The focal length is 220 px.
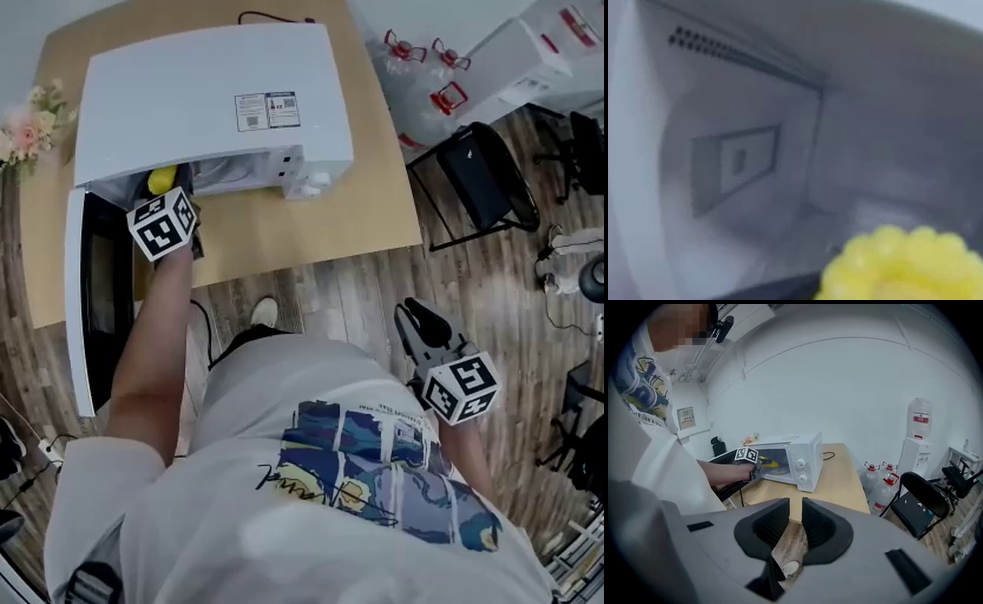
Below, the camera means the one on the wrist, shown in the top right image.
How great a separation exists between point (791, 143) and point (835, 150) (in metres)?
0.07

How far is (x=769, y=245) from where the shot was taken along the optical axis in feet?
0.73

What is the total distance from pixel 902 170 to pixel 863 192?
0.217ft

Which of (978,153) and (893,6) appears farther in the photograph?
(978,153)

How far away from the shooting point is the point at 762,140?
0.22 meters

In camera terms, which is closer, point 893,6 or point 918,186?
point 893,6

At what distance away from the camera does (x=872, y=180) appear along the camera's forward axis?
29.7 cm

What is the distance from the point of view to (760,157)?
224 mm

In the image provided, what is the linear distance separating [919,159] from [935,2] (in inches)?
10.97

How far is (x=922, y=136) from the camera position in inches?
10.22

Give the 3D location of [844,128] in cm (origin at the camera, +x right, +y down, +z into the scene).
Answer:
(6.3, -3.0, 29.3)

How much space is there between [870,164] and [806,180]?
0.303 feet

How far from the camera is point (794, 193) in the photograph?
29.4 centimetres

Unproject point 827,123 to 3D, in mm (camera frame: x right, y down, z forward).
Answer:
(40, -35, 299)

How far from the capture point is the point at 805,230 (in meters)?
0.26

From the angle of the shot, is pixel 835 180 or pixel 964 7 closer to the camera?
pixel 964 7

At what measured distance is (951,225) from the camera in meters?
0.26

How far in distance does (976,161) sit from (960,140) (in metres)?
0.04

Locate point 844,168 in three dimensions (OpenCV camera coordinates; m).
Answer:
(0.066, 0.026, 0.305)

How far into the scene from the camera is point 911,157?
0.27 meters

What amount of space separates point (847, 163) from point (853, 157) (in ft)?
0.04
